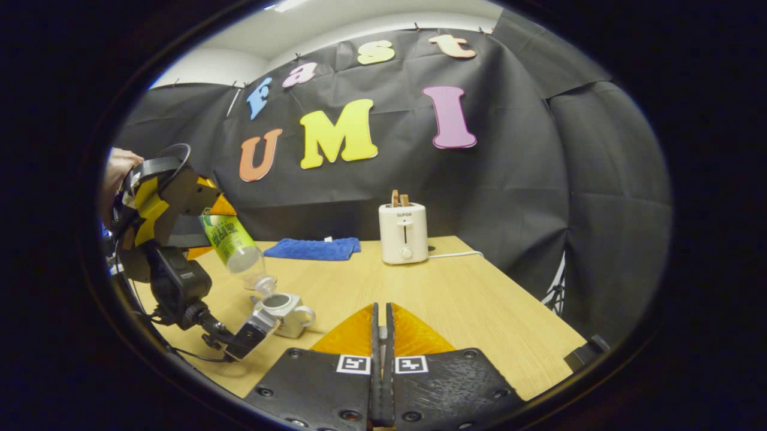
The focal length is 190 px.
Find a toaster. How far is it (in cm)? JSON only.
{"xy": [404, 231], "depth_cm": 47.0}
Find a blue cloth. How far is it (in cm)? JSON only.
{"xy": [313, 248], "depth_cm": 62.7}
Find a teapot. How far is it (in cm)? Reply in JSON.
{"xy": [286, 312], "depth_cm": 18.8}
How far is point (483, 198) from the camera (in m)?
0.612
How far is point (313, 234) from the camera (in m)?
0.783
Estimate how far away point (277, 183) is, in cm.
77.4
